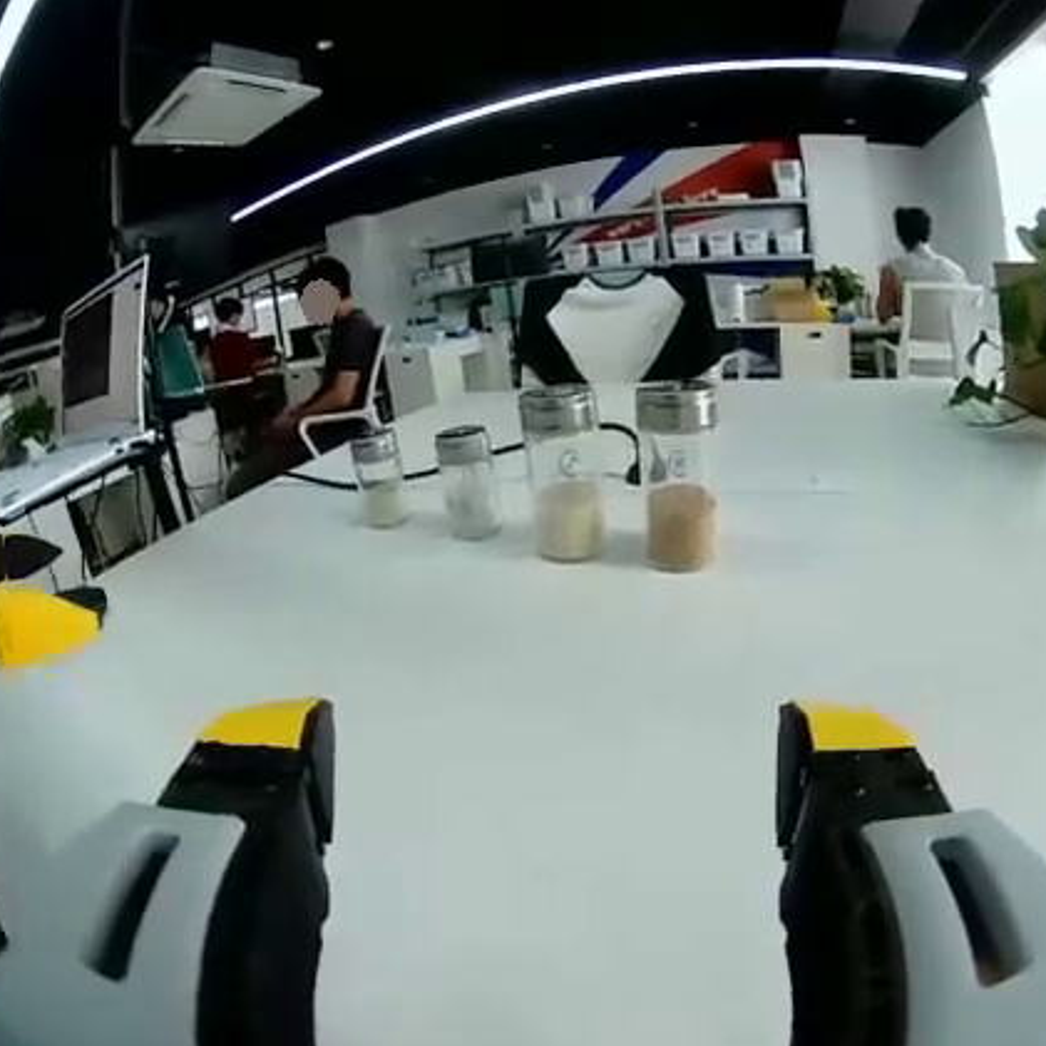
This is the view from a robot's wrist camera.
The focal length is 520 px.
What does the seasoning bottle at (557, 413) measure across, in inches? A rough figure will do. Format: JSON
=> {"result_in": 2}
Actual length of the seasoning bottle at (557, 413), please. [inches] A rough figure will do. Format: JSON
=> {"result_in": 5}
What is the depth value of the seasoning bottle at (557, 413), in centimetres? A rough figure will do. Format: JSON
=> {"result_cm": 36}
